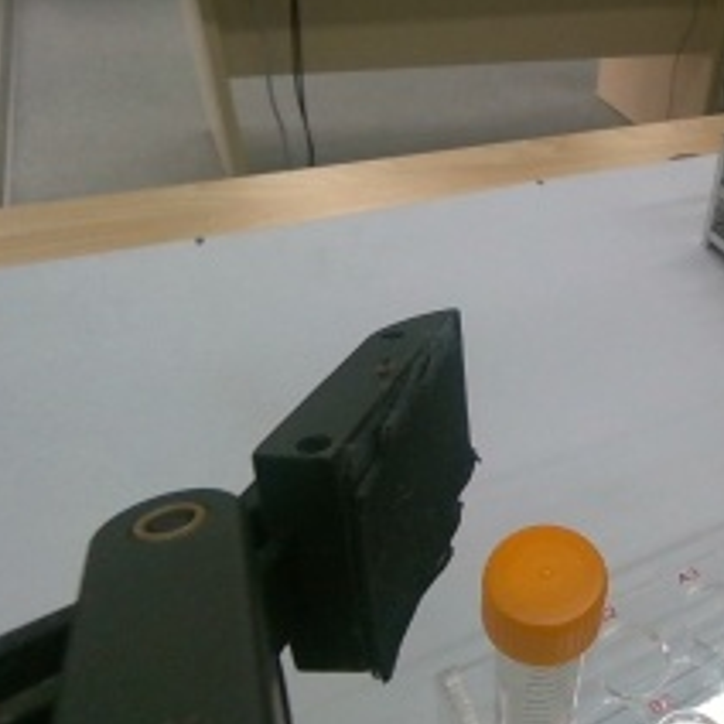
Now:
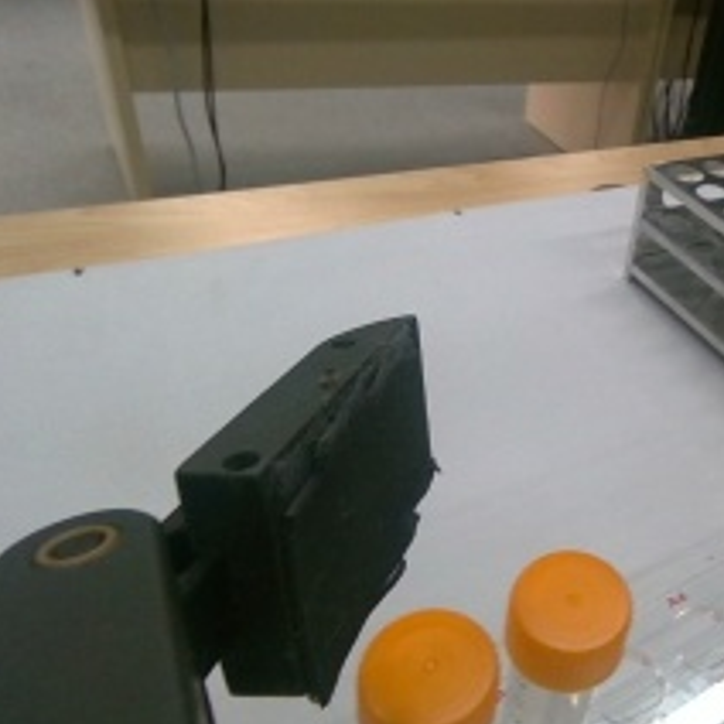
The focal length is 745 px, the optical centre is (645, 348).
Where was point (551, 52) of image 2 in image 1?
[624, 25]
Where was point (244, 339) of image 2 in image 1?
[347, 302]
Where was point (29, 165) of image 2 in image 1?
[138, 149]
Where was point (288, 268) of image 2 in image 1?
[384, 236]
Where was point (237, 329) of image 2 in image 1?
[340, 293]
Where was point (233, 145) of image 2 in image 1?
[321, 123]
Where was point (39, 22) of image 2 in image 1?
[143, 13]
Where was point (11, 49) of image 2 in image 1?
[121, 40]
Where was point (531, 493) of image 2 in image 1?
[615, 448]
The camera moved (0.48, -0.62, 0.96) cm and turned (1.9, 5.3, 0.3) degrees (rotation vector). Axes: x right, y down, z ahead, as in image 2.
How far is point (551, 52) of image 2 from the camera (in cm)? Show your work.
Same point in image 1: (624, 25)
Lens distortion: small
Without the rotation = (624, 25) rotated by (-1.9, -5.3, -0.3) degrees = (554, 52)
Shift in x = 554 - 551 = 3 px, too small to triangulate
Depth by eye ≈ 170.9 cm
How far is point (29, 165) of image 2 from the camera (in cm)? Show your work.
Same point in image 1: (138, 149)
Lens distortion: too large to triangulate
Depth by eye ≈ 171.8 cm
